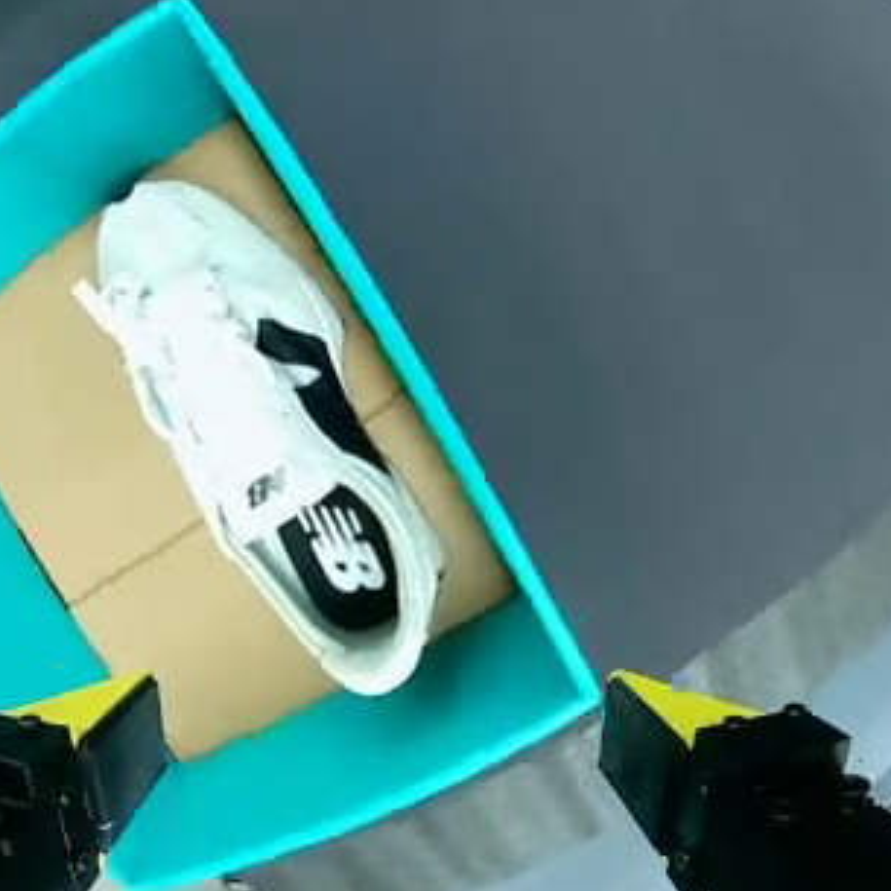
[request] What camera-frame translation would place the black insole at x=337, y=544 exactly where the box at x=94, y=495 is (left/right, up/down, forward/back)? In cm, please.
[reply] Left by 16.7 centimeters, up by 2.2 centimeters, forward by 4.3 centimeters.
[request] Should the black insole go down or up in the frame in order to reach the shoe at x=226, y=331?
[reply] Up.
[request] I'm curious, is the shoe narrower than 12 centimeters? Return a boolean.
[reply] True
